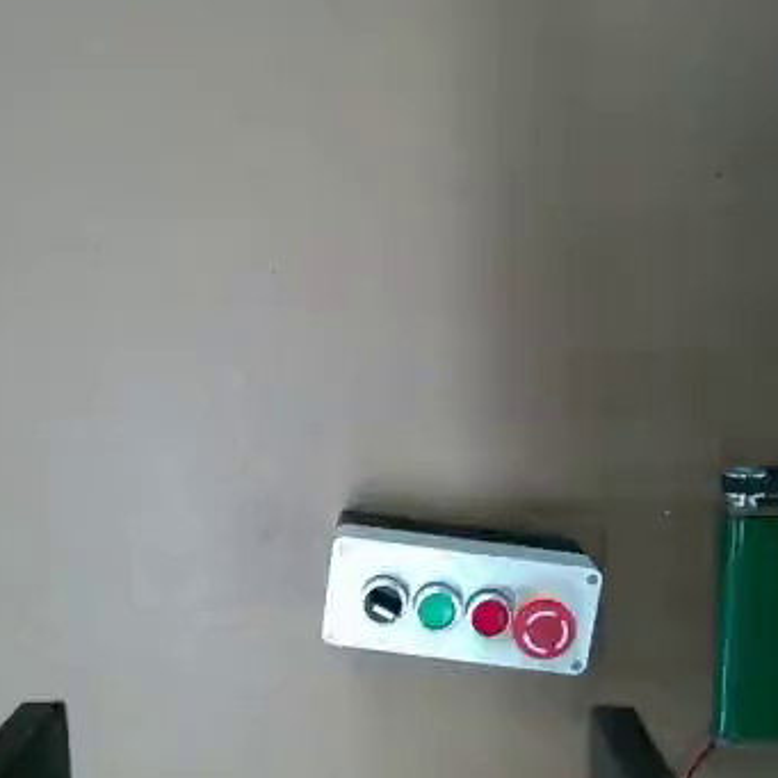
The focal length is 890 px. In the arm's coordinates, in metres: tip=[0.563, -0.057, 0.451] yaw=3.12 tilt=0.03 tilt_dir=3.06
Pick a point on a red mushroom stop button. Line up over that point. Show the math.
Red mushroom stop button: pixel (544, 630)
Where the gripper would land: (362, 421)
Gap right in the image ≈ 0.110 m
Gap up in the image ≈ -0.120 m
Image right, in the arm's axes = (cos(yaw), sin(yaw)) = (cos(3.12), sin(3.12)) = (-1.000, 0.022)
Image up, in the arm's axes = (-sin(yaw), cos(yaw)) = (-0.022, -1.000)
Move = gap right * image right + gap up * image up = 0.110 * (-1.000, 0.022) + (-0.120) * (-0.022, -1.000) = (-0.107, 0.122) m
Target = tip + move = (0.563, -0.057) + (-0.107, 0.122) = (0.456, 0.065) m
Length of the move = sqrt((-0.107)^2 + 0.122^2) = 0.162 m
Lined up before the move (within 0.02 m)? 0.162 >= 0.02, so no
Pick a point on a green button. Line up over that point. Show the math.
Green button: pixel (436, 608)
Where the gripper would land: (362, 421)
Gap right in the image ≈ 0.045 m
Gap up in the image ≈ -0.108 m
Image right, in the arm's axes = (cos(yaw), sin(yaw)) = (cos(3.12), sin(3.12)) = (-1.000, 0.022)
Image up, in the arm's axes = (-sin(yaw), cos(yaw)) = (-0.022, -1.000)
Move = gap right * image right + gap up * image up = 0.045 * (-1.000, 0.022) + (-0.108) * (-0.022, -1.000) = (-0.043, 0.109) m
Target = tip + move = (0.563, -0.057) + (-0.043, 0.109) = (0.520, 0.052) m
Length of the move = sqrt((-0.043)^2 + 0.109^2) = 0.117 m
Lined up before the move (within 0.02 m)? 0.117 >= 0.02, so no
